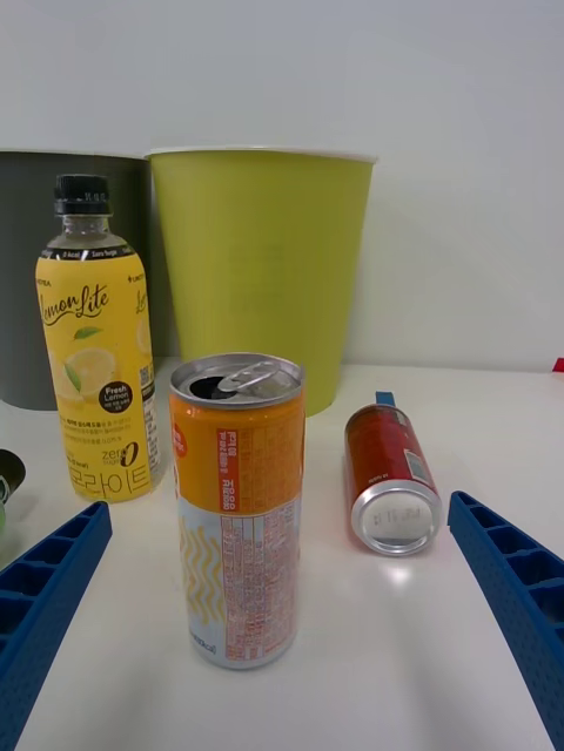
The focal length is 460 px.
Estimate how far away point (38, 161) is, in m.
0.345
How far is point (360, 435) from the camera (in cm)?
31.7
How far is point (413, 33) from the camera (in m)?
0.441
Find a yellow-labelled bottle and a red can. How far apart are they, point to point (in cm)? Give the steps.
Yellow-labelled bottle: at (98, 340), depth ≈ 27.0 cm
Red can: at (388, 479), depth ≈ 25.6 cm
Gap across the image ≈ 18.4 cm
Depth gap = 27.0 - 25.6 = 1.4 cm
Distance = √(gap across the image² + depth gap²) = √(18.4² + 1.4²) = 18.5 cm
